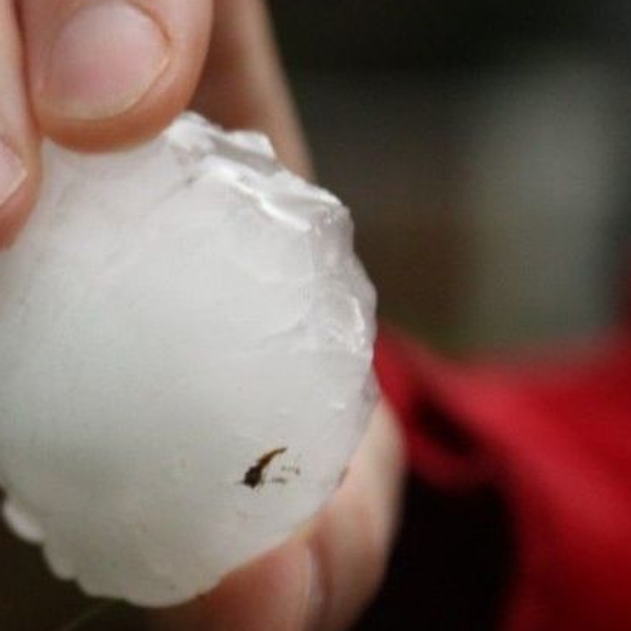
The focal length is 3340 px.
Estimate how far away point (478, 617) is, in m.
0.365
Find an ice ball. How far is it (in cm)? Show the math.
Pixel: (163, 361)
Opposite edges: (82, 587), (243, 132)
Span in the image = sqrt((243 - 82)**2 + (587 - 132)**2) = 483 px
Real span ~ 4.1 cm
Distance = focal length * real span / span in the image = 3340 * 4.1 / 483 = 28.4 cm
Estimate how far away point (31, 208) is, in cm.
28.7
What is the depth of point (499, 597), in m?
0.365
